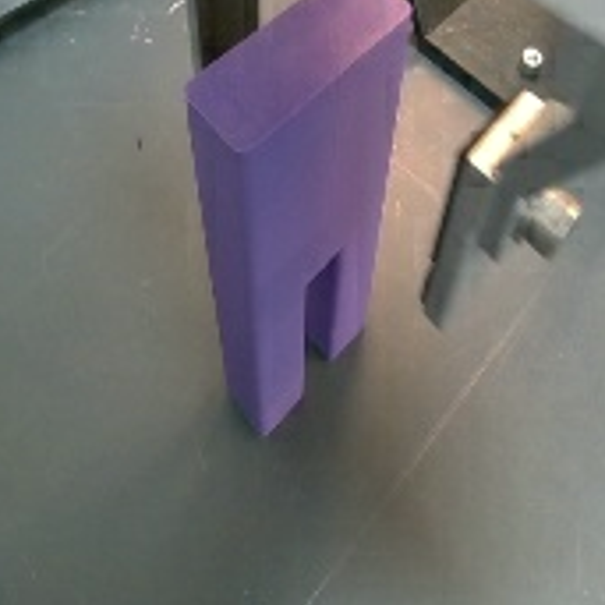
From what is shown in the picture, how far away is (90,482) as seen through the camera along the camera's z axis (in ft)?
0.594

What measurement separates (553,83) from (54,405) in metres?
0.238

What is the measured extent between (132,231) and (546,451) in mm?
167

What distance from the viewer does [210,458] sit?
0.186 m

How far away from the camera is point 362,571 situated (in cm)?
17.2

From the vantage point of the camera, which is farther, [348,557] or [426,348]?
[426,348]

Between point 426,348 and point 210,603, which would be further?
point 426,348

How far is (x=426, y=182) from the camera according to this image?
23.9 centimetres

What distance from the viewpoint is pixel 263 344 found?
154mm

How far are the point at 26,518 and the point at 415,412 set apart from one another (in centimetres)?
13.1

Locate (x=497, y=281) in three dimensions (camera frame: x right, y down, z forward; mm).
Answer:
(76, -6, 218)

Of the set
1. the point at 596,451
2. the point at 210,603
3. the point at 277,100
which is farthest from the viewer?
the point at 596,451

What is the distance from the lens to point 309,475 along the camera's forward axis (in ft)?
0.604

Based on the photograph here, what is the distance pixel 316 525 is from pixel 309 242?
0.073m

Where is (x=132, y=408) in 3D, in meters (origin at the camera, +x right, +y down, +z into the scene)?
(-0.059, 0.028, 0.192)

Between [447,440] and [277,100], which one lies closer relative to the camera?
[277,100]

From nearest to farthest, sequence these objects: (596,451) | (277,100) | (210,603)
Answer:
(277,100) < (210,603) < (596,451)

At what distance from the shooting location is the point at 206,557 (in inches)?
6.79

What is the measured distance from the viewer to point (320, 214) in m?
0.141

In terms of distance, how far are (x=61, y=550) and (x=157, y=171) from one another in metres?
0.122

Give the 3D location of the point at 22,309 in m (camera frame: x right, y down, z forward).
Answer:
(-0.106, 0.002, 0.208)

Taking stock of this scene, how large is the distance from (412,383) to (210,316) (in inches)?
3.00

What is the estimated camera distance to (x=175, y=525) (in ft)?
0.578
